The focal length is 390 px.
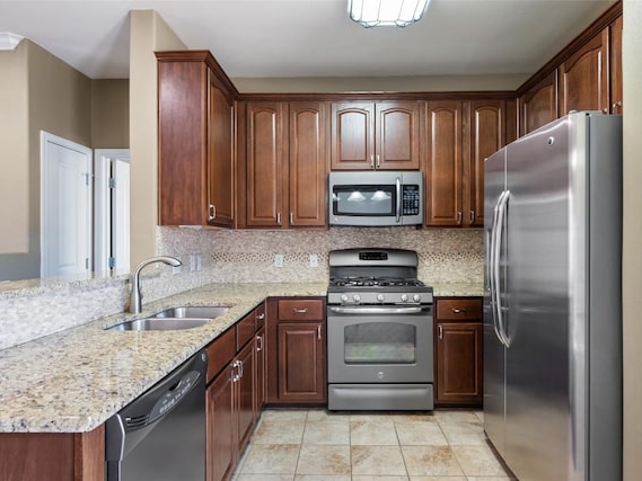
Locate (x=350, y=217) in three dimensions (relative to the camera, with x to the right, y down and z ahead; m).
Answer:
(0.23, -0.18, 3.02)

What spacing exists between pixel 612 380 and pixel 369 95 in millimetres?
2447

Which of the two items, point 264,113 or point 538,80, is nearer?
point 538,80

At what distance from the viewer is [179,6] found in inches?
94.3

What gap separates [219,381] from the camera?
1.75 m

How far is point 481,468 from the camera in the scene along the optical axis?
2128mm

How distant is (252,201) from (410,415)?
201cm

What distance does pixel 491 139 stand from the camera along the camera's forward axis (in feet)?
9.88

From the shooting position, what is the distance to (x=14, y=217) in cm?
304

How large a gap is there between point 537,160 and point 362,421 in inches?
79.4

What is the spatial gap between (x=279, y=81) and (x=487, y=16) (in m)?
1.75

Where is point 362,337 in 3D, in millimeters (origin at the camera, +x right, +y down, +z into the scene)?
(306, 705, 2801)

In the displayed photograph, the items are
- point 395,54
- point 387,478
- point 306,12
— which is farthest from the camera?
point 395,54

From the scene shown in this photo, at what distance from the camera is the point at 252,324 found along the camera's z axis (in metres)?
2.40

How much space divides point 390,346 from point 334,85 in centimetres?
225

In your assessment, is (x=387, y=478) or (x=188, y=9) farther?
(x=188, y=9)

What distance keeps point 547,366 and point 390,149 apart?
6.50 feet

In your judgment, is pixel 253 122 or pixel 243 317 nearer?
pixel 243 317

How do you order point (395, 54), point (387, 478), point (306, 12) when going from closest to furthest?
point (387, 478), point (306, 12), point (395, 54)

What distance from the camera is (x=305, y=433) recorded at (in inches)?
100

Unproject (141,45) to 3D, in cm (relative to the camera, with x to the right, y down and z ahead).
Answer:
(-111, -122, 245)

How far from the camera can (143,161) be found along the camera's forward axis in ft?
7.97

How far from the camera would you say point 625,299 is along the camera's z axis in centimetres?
140
